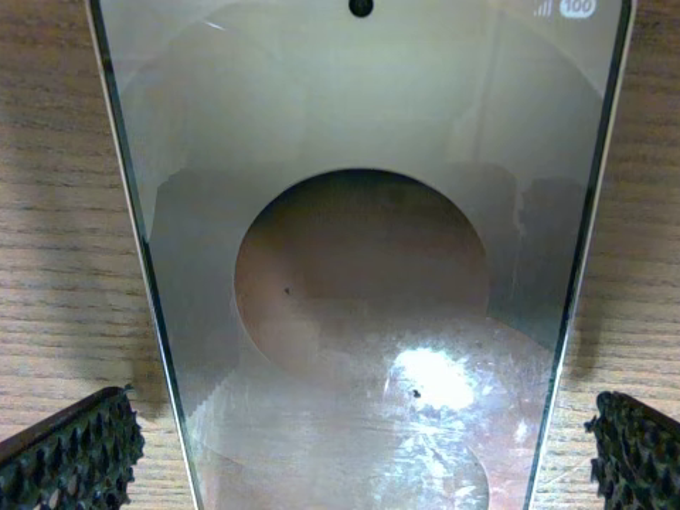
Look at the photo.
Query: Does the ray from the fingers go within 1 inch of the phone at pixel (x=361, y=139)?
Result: Nope.
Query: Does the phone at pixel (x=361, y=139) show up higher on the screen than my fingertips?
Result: Yep.
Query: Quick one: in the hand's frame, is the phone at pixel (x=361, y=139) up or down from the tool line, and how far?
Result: Up 2.2 inches.
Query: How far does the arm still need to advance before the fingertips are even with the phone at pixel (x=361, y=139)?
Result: 0.3 inches.
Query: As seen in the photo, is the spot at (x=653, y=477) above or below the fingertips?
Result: Below.
